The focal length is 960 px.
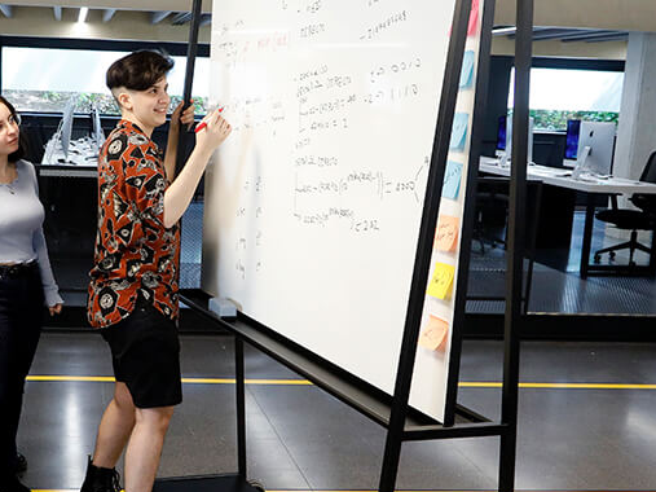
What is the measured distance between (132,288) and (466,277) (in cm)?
123

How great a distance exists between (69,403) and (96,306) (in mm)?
1771

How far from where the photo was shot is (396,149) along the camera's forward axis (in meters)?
2.23

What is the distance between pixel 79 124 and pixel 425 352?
1163cm

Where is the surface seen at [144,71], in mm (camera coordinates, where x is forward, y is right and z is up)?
(2966, -572, 542)

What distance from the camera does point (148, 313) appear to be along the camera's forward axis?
294 centimetres

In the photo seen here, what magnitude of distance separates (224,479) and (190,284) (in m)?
4.05

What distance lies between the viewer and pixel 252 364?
5.50 metres

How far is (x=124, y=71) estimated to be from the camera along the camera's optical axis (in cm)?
297

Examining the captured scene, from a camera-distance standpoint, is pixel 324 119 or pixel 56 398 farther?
pixel 56 398

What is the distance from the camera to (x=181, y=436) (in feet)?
14.0

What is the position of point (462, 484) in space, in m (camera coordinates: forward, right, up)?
(4.06, 0.54, -0.98)

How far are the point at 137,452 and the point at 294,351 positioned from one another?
0.68 m

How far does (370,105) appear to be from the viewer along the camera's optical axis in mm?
2345

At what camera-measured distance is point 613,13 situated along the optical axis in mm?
7834

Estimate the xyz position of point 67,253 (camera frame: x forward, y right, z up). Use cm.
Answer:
(771, -214, -5)

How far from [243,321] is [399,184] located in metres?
1.02

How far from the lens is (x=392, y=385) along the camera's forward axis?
7.21 feet

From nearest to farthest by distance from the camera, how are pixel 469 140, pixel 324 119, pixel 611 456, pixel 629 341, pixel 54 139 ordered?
pixel 469 140 < pixel 324 119 < pixel 611 456 < pixel 629 341 < pixel 54 139

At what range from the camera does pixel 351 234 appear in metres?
2.41

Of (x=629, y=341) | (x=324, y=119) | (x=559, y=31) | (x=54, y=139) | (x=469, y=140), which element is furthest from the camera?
(x=559, y=31)

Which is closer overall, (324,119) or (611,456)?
(324,119)

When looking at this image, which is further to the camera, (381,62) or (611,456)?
(611,456)
